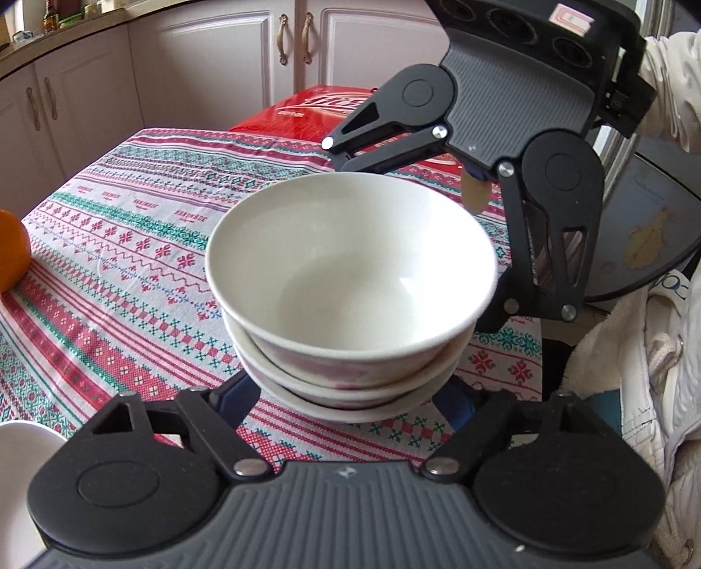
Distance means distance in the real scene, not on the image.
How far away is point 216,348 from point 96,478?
0.149 m

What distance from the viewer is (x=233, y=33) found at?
0.613 metres

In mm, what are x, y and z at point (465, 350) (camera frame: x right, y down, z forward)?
(76, 36, 198)

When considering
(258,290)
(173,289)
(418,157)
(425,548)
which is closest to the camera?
(425,548)

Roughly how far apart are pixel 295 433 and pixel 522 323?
0.558ft

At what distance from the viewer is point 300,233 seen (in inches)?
6.10

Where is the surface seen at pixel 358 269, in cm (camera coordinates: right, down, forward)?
(0.5, -1.2, 16.2)

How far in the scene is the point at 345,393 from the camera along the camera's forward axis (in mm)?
95

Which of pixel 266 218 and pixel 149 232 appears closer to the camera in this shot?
pixel 266 218

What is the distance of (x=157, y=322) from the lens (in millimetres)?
196

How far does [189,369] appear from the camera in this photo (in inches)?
6.92

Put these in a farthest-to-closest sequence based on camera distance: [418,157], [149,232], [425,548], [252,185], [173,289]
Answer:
[252,185] > [149,232] > [173,289] > [418,157] > [425,548]

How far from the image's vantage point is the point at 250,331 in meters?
0.088

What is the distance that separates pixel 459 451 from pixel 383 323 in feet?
0.273

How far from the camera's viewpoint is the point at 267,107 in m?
0.777

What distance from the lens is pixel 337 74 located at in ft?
2.207

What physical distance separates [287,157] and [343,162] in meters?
0.200

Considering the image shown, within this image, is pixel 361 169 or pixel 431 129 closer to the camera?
pixel 431 129

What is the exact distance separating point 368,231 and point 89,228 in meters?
0.296

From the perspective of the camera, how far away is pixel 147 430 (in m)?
0.068

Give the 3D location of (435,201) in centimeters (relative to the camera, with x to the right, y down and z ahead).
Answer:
(4.1, -4.3, 14.3)

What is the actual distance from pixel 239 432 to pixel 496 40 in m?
0.237

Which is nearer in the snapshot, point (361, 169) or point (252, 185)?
point (361, 169)
